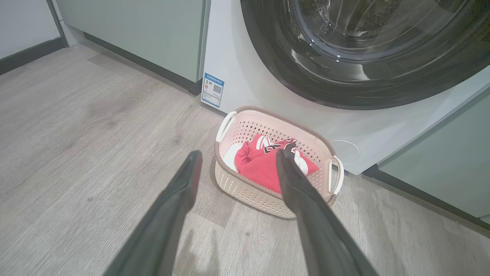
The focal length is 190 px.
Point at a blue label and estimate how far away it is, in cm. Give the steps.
Location: (212, 90)
Opposite edges: (202, 88), (222, 92)
Apparent span = sqrt((222 - 202)^2 + (92 - 88)^2) = 20 px
True span: about 7.1 cm
Depth = focal length * true span / apparent span = 190 * 7.1 / 20 = 67.5 cm
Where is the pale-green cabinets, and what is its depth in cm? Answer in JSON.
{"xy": [153, 35], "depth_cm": 56.8}
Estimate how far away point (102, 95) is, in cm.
62.6
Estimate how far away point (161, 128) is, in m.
0.602
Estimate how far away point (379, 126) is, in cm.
49.1
